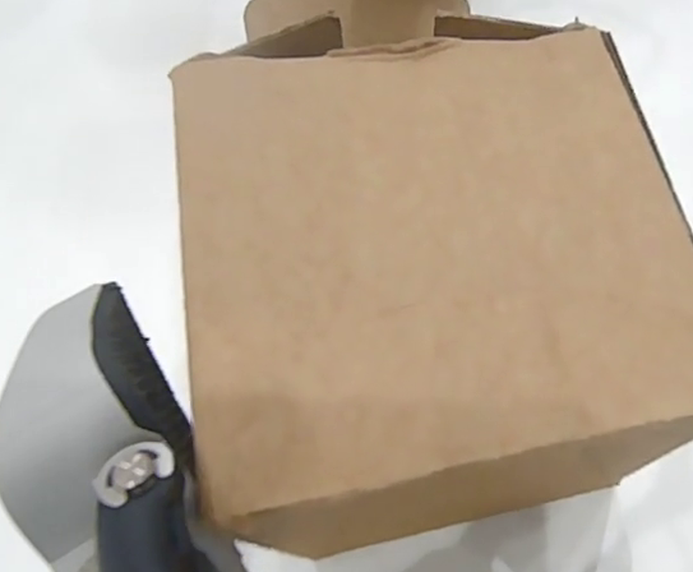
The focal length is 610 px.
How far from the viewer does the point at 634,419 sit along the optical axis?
0.081 metres

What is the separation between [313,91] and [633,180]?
58 millimetres

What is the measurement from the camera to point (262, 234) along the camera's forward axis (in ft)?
0.321

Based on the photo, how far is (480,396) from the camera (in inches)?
3.28

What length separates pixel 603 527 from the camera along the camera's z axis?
147mm

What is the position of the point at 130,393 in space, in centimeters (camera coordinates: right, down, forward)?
(-3.0, 1.5, 9.3)

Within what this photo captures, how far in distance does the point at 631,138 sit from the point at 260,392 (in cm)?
7.7

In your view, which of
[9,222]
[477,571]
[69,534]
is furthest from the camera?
[9,222]

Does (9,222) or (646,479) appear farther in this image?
(9,222)

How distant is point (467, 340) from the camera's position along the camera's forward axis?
88 millimetres

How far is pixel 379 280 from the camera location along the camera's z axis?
0.093m

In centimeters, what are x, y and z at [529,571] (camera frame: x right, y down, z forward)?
(4.5, 7.2, 14.5)

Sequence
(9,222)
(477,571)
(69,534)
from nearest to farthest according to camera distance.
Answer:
(69,534) < (477,571) < (9,222)

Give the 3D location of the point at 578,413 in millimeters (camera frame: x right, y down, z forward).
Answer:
(32, 18, 82)

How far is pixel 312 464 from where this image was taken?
0.267 feet

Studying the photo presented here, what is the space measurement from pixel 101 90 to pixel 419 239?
0.174m

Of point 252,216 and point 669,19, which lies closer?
point 252,216

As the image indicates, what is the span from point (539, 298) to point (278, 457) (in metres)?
0.043

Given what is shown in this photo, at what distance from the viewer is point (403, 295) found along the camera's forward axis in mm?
91

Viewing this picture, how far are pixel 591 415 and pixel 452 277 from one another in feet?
0.095

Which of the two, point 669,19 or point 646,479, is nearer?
point 646,479

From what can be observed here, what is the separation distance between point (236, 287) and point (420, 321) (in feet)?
0.090

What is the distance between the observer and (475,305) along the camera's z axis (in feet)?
0.295
